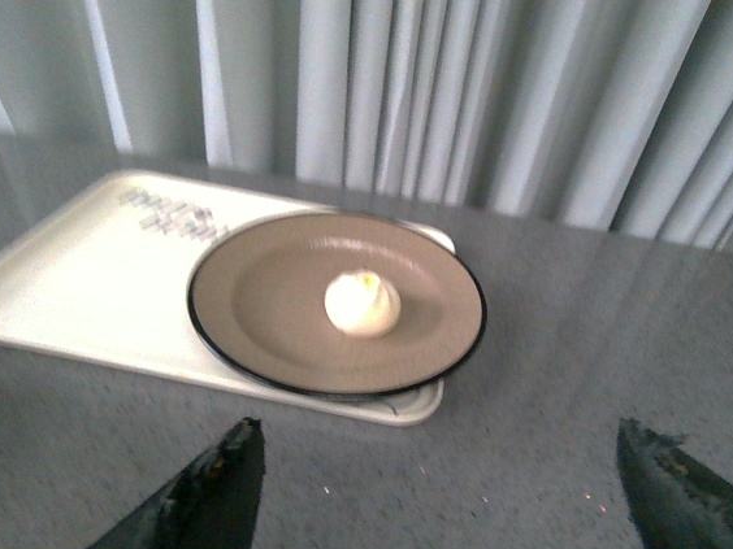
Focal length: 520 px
Operator: Which side edge, left or right, would the taupe plate near (256, 288) leave the frame through if it took the shortest horizontal path out?
Robot: left
Operator: If you stood where the camera is, facing the same way, which way, left or right, would you turn your head to look straight at the cream-white tray near (90, 286)?
Robot: left
